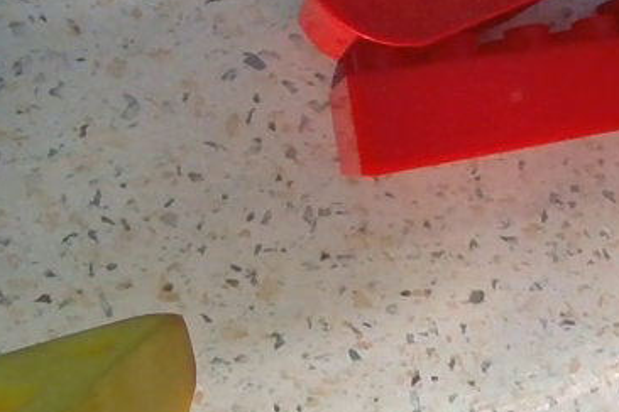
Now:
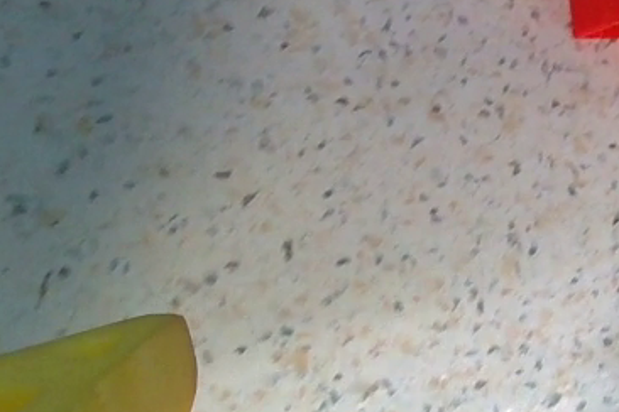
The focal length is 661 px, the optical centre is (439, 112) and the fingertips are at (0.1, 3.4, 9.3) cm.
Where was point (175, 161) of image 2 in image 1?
out of view
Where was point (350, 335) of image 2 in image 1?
out of view
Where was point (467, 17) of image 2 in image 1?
[201, 172]
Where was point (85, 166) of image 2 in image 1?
out of view
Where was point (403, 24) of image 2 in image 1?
[117, 194]
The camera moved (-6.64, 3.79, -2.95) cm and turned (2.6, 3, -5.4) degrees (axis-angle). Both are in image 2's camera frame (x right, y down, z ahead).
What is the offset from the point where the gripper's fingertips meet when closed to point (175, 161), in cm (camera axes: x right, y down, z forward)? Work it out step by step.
Same point in image 1: out of view, so can't triangulate
Depth ≈ 14.0 cm
Right of the camera = (x − centre x) × depth ÷ focal length = (175 − 439) × 14.0 ÷ 661 = -5.6 cm
Down from the camera = (y − centre y) × depth ÷ focal length = (161 − 112) × 14.0 ÷ 661 = 1.0 cm
Offset = (right, down, depth) − fingertips = (-5.6, 1.0, 14.0) − (0.1, 3.4, 9.3) = (-5.7, -2.4, 4.7) cm
Would the fingertips close on that exact spot? no
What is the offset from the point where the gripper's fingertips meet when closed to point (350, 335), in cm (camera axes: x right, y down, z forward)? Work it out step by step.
Same point in image 1: out of view, so can't triangulate
Depth ≈ 15.0 cm
Right of the camera = (x − centre x) × depth ÷ focal length = (350 − 439) × 15.0 ÷ 661 = -2.0 cm
Down from the camera = (y − centre y) × depth ÷ focal length = (335 − 112) × 15.0 ÷ 661 = 5.1 cm
Offset = (right, down, depth) − fingertips = (-2.0, 5.1, 15.0) − (0.1, 3.4, 9.3) = (-2.1, 1.7, 5.7) cm
Would the fingertips close on that exact spot? no
